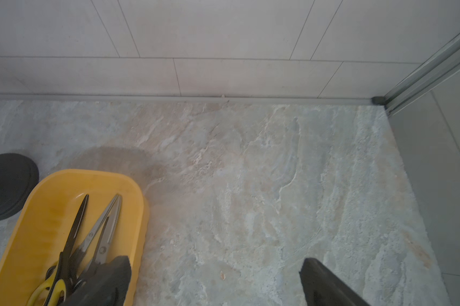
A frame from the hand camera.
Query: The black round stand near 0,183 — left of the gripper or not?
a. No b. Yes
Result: b. Yes
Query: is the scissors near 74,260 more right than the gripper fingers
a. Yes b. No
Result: b. No
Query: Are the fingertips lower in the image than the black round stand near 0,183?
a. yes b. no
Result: a. yes
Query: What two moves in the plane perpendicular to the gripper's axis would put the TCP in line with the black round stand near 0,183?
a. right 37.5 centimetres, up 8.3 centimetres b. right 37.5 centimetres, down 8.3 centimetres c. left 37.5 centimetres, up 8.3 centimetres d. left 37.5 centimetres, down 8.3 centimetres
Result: d. left 37.5 centimetres, down 8.3 centimetres
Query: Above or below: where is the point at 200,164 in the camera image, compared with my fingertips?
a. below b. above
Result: b. above
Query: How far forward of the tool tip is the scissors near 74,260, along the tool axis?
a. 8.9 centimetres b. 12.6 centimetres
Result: b. 12.6 centimetres
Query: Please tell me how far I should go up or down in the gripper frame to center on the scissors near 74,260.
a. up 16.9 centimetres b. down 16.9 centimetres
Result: b. down 16.9 centimetres
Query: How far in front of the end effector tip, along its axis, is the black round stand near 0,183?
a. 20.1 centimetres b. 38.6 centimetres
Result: a. 20.1 centimetres
